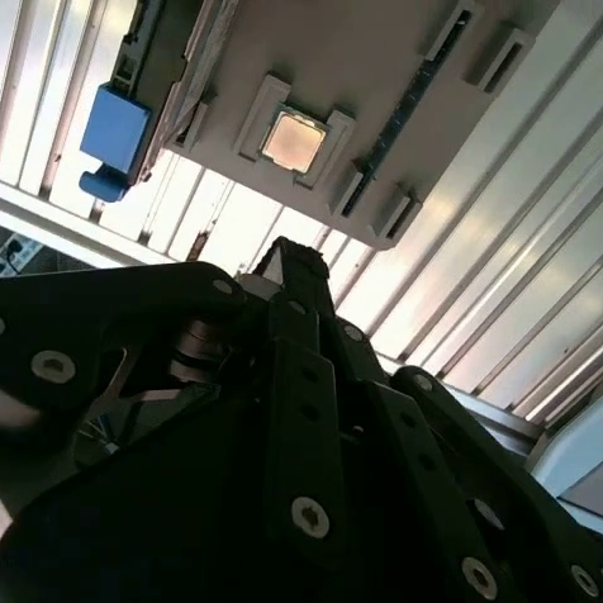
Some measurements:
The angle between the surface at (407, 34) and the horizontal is 2 degrees.
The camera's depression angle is 59 degrees.
